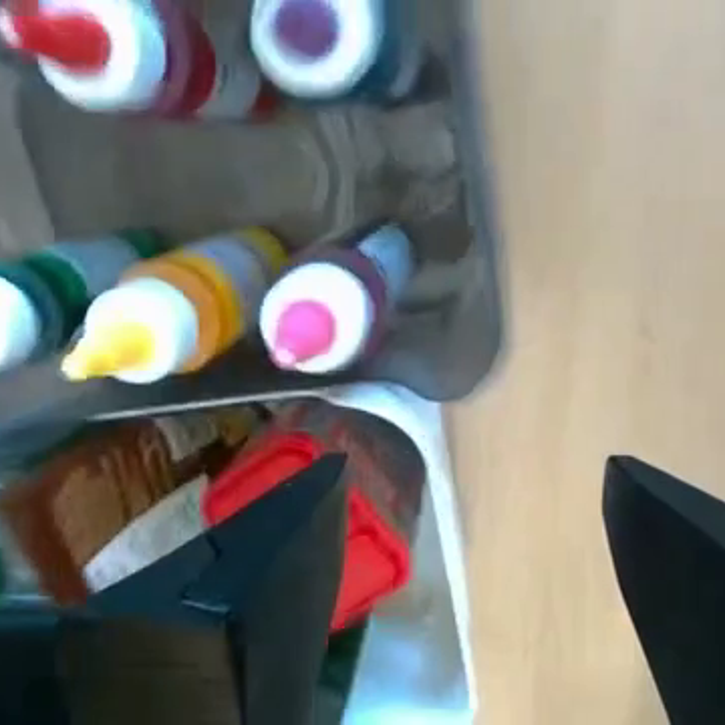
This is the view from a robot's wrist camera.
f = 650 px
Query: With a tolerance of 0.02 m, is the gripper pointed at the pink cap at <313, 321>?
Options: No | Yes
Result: No
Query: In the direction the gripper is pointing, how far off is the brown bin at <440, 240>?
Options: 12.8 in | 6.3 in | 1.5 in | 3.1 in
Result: 6.3 in
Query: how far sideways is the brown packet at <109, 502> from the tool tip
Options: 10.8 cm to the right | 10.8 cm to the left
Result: 10.8 cm to the left
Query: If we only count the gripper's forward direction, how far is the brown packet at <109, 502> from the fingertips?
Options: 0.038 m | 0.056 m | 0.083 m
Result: 0.083 m
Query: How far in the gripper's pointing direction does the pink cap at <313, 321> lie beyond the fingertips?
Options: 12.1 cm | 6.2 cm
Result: 6.2 cm
